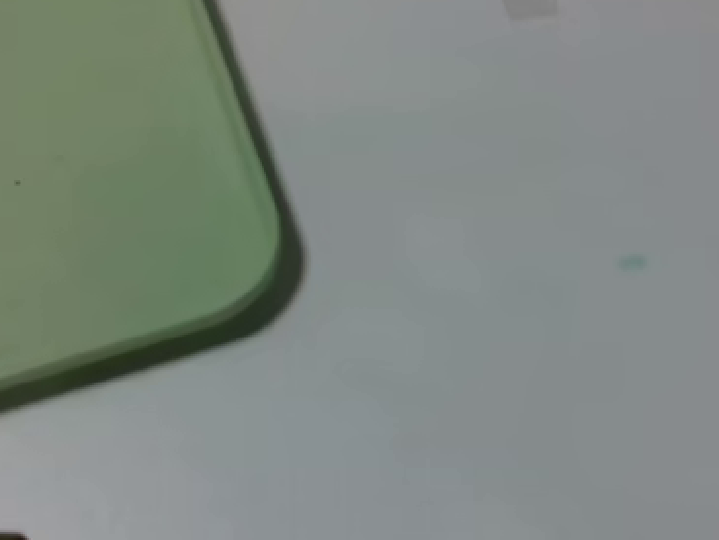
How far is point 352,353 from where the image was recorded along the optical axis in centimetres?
39.7

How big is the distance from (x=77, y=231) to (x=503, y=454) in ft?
0.552

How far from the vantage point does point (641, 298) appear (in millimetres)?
401

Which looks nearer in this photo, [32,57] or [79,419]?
[79,419]

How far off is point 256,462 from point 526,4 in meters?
0.218

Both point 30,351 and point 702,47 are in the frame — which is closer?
point 30,351

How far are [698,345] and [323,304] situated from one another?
0.414 ft

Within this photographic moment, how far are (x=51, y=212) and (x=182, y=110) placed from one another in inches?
2.50

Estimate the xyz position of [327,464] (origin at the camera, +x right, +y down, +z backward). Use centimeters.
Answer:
(-1.0, 6.2, -37.5)

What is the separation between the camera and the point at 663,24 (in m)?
0.467

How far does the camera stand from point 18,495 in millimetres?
375

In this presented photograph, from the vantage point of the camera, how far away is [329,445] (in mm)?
379

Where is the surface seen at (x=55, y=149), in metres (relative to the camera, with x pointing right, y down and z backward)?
(-0.111, -0.044, -0.442)

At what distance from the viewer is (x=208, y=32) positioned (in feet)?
1.541

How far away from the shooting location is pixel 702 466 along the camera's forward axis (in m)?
0.368

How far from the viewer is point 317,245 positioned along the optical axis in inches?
16.56

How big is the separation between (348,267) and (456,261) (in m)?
0.038

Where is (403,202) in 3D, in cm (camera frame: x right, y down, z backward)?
(1.6, -2.4, -42.9)

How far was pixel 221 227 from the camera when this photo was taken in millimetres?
421

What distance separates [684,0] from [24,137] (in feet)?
0.853
